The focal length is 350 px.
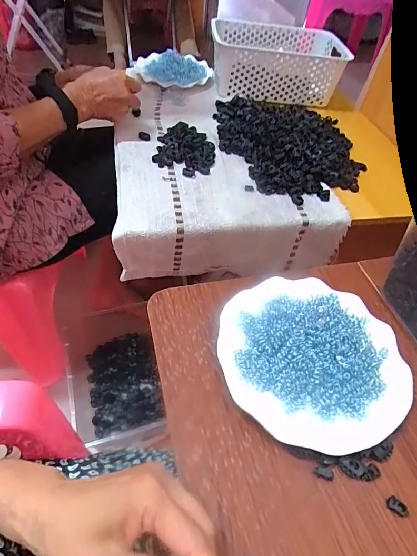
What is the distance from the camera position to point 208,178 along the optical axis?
2.011ft

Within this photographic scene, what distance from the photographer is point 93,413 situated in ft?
2.74

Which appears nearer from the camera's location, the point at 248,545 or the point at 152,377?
the point at 248,545

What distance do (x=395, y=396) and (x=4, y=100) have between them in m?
0.67

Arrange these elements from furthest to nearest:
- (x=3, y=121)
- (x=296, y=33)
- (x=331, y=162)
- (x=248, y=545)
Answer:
(x=296, y=33) → (x=331, y=162) → (x=3, y=121) → (x=248, y=545)

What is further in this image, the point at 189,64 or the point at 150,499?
the point at 189,64

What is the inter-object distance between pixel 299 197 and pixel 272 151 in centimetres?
11.3

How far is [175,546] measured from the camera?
206 millimetres

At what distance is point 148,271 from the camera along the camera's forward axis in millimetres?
599

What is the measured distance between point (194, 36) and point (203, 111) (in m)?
2.04

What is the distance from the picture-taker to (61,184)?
62.3 centimetres

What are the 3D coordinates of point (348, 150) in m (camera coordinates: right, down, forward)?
(0.291, -0.264, 0.722)

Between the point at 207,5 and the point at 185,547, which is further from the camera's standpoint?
the point at 207,5

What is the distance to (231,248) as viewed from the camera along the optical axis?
1.920 ft

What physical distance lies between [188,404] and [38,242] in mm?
430

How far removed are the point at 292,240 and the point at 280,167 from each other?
0.456ft

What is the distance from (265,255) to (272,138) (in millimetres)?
224

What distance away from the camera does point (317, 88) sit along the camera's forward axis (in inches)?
33.38

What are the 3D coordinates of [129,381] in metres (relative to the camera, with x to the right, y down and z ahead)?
(-0.199, 0.262, 0.874)

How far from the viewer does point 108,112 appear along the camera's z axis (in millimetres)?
632

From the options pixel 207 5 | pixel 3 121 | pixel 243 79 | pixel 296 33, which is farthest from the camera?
pixel 207 5

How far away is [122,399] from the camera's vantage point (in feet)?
2.81

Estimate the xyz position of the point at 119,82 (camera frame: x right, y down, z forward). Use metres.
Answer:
(-0.155, -0.338, 0.602)
